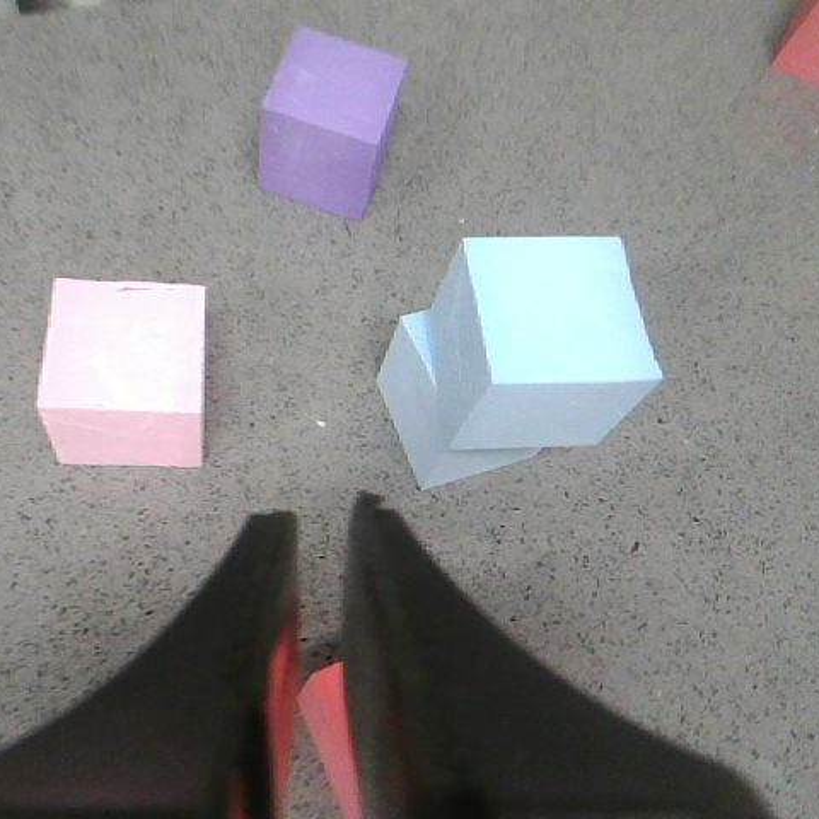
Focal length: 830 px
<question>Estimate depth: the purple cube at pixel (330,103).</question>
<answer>40.9 centimeters</answer>
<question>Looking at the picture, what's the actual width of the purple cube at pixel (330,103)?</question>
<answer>6.3 centimeters</answer>
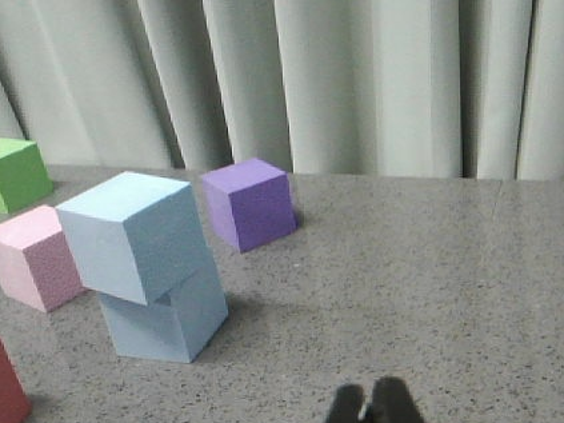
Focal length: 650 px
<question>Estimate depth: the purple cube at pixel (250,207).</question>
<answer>58.6 centimeters</answer>
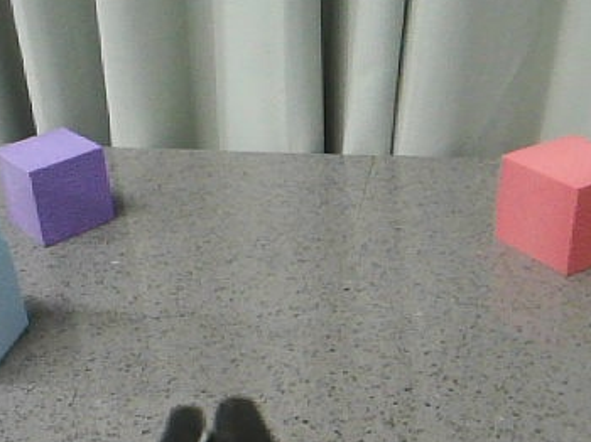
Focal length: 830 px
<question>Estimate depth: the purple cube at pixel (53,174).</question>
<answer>58.1 centimeters</answer>
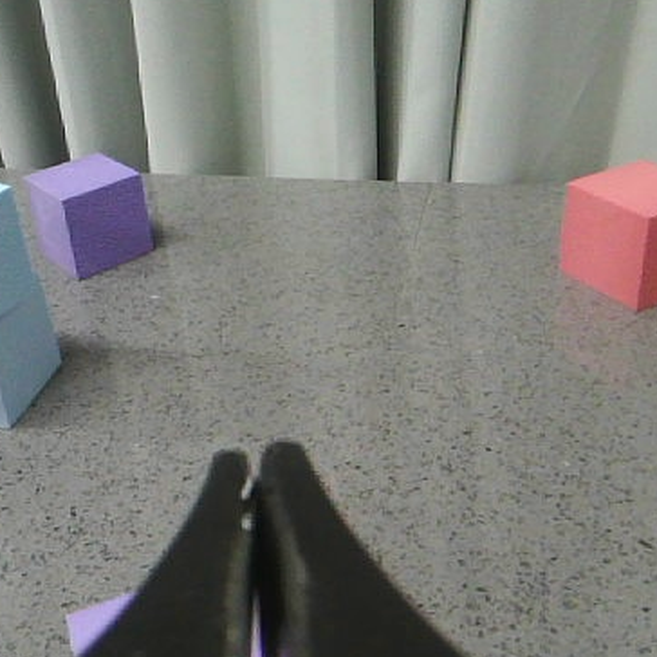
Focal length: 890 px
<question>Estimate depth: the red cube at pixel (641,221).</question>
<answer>48.5 centimeters</answer>
